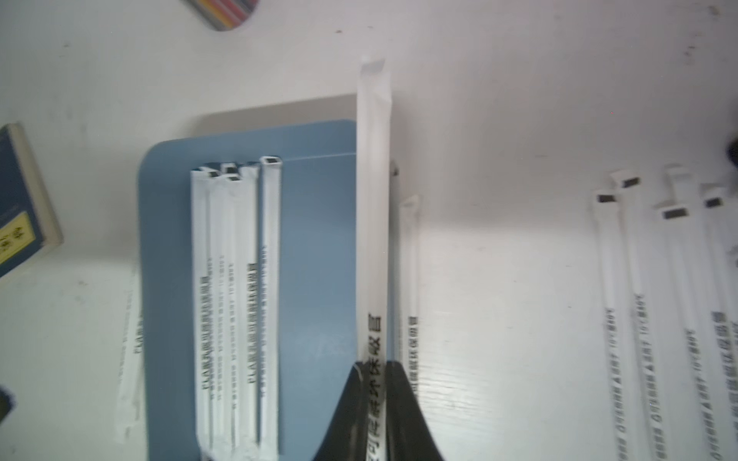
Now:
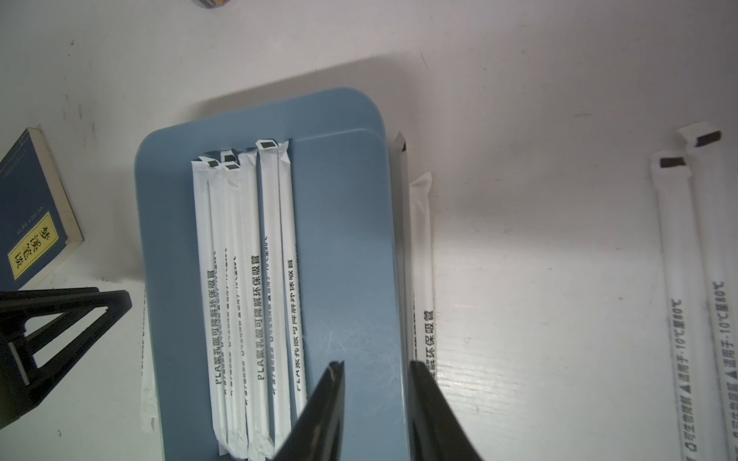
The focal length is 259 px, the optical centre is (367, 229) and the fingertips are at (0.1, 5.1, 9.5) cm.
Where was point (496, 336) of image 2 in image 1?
[470, 339]
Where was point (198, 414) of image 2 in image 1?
[182, 420]
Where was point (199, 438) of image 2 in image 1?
[182, 444]
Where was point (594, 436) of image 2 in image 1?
[548, 425]
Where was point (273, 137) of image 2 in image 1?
[277, 154]
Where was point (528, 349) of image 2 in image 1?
[497, 350]
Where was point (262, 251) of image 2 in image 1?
[259, 259]
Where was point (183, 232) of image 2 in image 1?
[179, 238]
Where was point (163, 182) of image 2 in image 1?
[163, 190]
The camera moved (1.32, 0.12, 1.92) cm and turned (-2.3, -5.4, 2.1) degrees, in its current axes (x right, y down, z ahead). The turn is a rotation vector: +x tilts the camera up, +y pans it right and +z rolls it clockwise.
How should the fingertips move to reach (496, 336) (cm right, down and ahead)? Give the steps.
In image 1: (470, 339)
Lens distortion: small
Without the rotation = (470, 339) rotated by (2.3, 5.4, -2.1) degrees = (501, 327)
Shift in y = 327 - 336 = -9 px, too small to triangulate
Estimated depth ≈ 15.8 cm
Right of the camera ≈ 7.8 cm
Down from the camera ≈ 6.1 cm
From the fingertips = (right, down, depth) - fingertips = (7.8, 6.1, 15.8) - (0.1, 5.1, 9.5) = (7.7, 1.0, 6.3) cm
Between the fingers? no
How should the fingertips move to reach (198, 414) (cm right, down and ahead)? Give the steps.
In image 1: (182, 420)
Lens distortion: small
Without the rotation = (182, 420) rotated by (2.3, 5.4, -2.1) degrees = (227, 400)
Shift in x = 227 - 198 = 29 px
Pixels from centre = 227 - 367 = -140 px
Depth = (focal length · move right - pixels from centre · move ahead) / shift = (259 · 1.32 - (-140) · 1.92) / 29 = (341.88 - (-268.8)) / 29 = 610.68 / 29 = 21.1 cm
Right of the camera ≈ -13.9 cm
Down from the camera ≈ 14.1 cm
From the fingertips = (right, down, depth) - fingertips = (-13.9, 14.1, 21.1) - (0.1, 5.1, 9.5) = (-14.0, 9.0, 11.6) cm
Between the fingers? no
